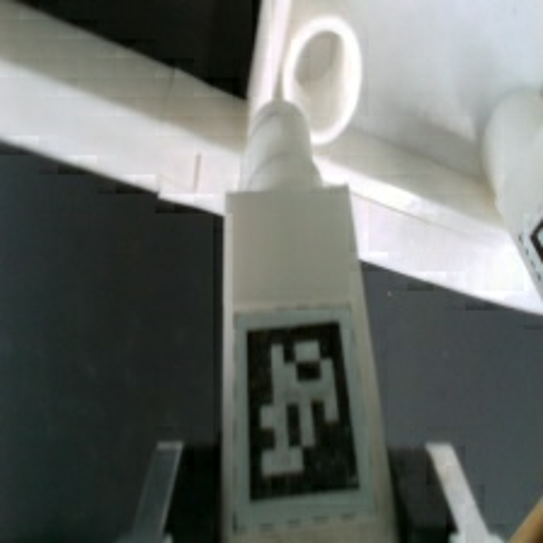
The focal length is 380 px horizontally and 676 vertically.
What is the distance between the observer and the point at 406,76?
19.1cm

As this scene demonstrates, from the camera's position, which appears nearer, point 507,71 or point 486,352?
point 507,71

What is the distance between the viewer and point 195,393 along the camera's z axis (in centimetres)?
27.2

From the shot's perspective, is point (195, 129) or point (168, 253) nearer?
point (195, 129)

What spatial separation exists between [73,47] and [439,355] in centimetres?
24.8

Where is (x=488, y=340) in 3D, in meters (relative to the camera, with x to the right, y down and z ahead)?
(0.151, 0.029, 0.272)

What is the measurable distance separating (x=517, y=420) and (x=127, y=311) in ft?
0.994

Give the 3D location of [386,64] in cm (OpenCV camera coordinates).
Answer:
(5.5, -5.6, 18.8)

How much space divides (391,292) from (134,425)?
18.9 cm

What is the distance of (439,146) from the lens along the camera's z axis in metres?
0.207

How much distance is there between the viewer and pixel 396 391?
28.6 centimetres

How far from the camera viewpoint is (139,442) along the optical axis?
0.287 meters

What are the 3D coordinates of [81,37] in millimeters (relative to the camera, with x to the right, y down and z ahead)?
(-87, -58, 173)

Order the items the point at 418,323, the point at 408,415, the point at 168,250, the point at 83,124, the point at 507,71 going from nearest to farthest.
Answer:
the point at 83,124 → the point at 507,71 → the point at 168,250 → the point at 418,323 → the point at 408,415

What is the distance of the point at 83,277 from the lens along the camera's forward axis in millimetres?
228

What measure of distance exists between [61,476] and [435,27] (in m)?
0.307

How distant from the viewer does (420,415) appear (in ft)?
0.980

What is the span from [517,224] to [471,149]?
0.136 feet

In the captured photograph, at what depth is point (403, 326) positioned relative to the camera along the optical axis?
26.0 cm

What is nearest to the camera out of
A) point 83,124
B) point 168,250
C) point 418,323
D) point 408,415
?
point 83,124

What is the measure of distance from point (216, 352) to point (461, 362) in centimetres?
17.6

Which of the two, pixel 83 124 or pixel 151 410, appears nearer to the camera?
pixel 83 124

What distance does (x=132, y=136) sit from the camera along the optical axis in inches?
6.48
